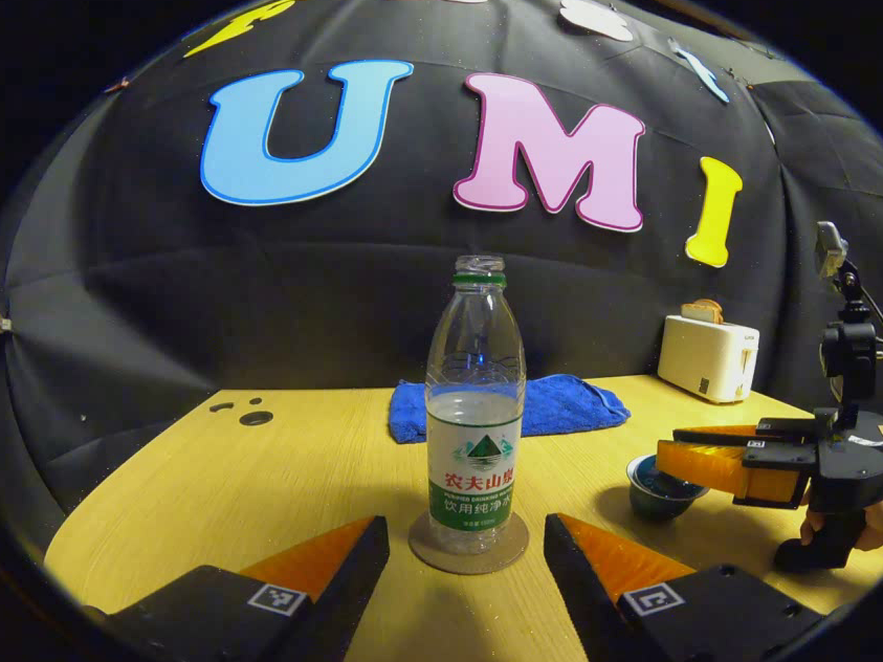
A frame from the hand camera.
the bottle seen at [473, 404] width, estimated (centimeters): 5.5
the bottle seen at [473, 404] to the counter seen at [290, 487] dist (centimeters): 23.0
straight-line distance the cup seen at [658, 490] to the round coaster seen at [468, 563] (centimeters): 16.0
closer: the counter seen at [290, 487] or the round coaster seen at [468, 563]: round coaster
